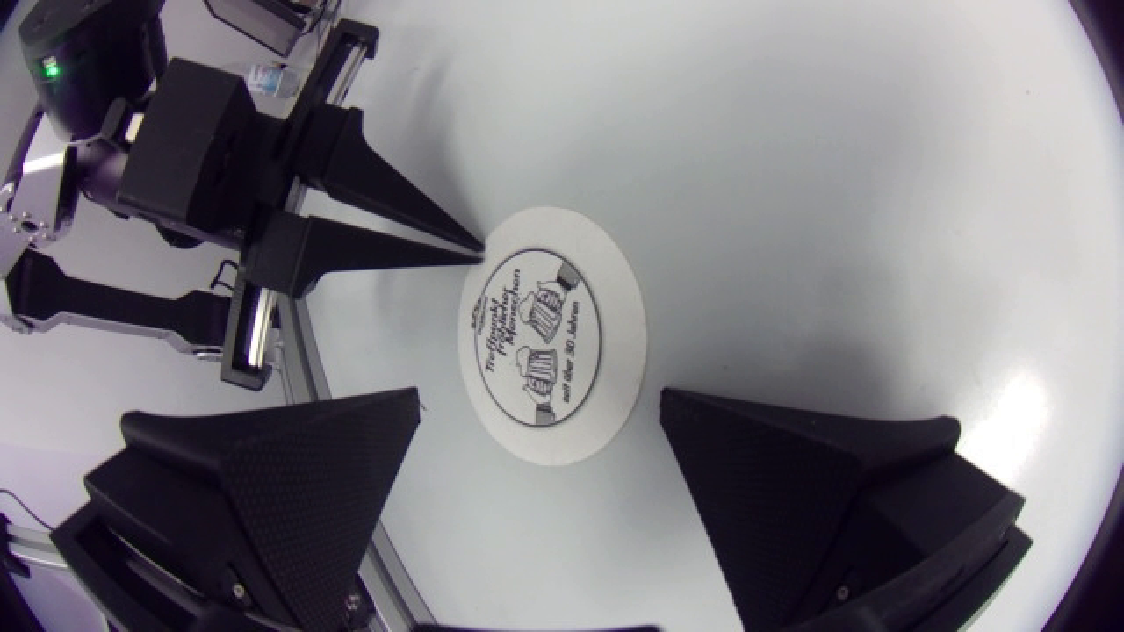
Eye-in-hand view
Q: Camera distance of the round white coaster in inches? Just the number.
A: 5.8
